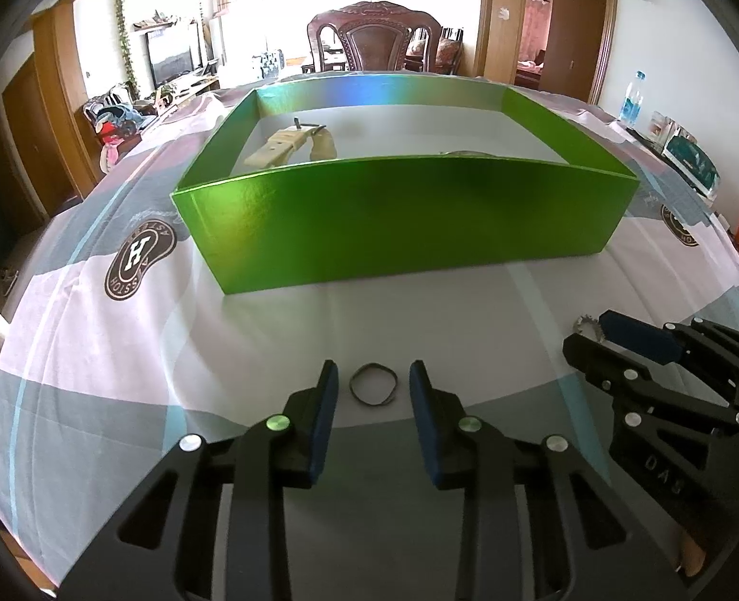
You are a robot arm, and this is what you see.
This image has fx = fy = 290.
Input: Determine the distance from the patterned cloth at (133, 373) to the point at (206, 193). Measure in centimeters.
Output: Approximately 11.3 centimetres.
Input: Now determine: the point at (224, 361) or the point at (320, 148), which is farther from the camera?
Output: The point at (320, 148).
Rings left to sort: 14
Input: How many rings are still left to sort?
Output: There are 14 rings left to sort.
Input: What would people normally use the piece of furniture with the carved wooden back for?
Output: It is a chair, so people would normally use it for sitting.
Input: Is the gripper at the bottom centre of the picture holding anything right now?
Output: No, its two fingers are open on either side of a thin dark ring without gripping it.
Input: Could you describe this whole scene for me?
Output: Black grippers reach over a table covered with a grey, white and pale blue cloth, where a shiny green open box with a white interior sits. Behind the table there is a carved wooden chair in a bright room, with a screen on the left and a doorway on the right. A clear bottle and some other items rest near the right edge of the table.
